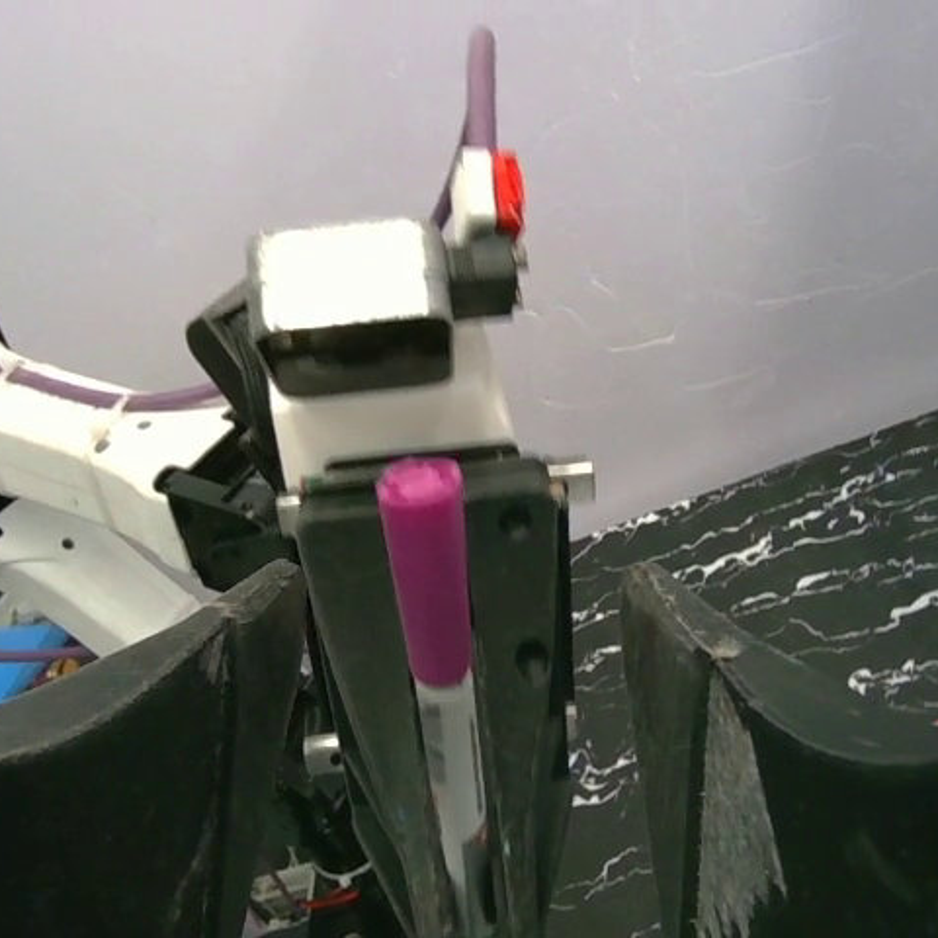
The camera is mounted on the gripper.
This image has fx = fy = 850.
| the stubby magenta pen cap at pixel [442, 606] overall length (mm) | 38 |
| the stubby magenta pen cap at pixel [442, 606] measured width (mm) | 11 |
